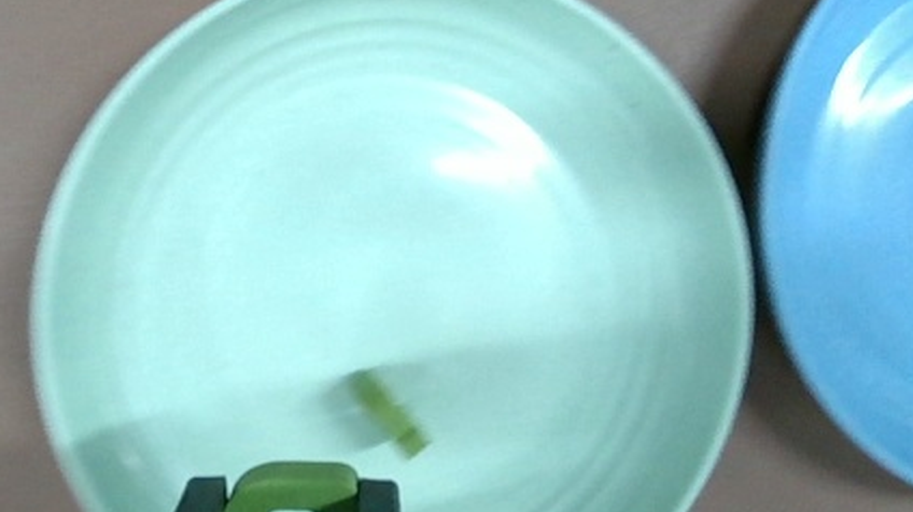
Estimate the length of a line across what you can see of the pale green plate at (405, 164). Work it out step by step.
Actual size ≈ 20.2 cm
Opposite edges: (48, 217), (750, 329)
Apparent size = √((750 − 48)² + (329 − 217)²) = 711 px
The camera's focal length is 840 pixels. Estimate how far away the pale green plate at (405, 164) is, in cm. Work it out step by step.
Distance from the camera = focal length × actual size ÷ apparent size = 840 × 20.2 ÷ 711 = 23.9 cm
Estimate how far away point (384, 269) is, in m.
0.250
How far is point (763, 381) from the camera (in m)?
0.273
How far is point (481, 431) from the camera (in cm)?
25.7
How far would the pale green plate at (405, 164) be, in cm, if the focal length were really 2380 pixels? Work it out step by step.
Distance from the camera = focal length × actual size ÷ apparent size = 2380 × 20.2 ÷ 711 = 67.6 cm
